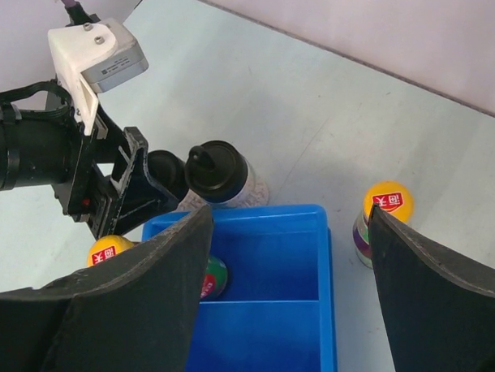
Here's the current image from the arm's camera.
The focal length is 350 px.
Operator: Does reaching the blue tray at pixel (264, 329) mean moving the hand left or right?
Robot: left
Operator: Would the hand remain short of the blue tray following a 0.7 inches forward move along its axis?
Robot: yes
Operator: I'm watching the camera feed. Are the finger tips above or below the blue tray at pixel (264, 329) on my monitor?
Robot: above
